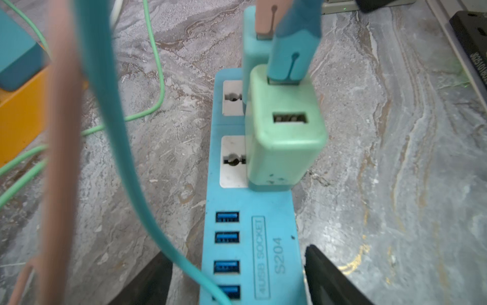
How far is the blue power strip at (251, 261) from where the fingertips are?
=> About 1.7 cm straight-line.
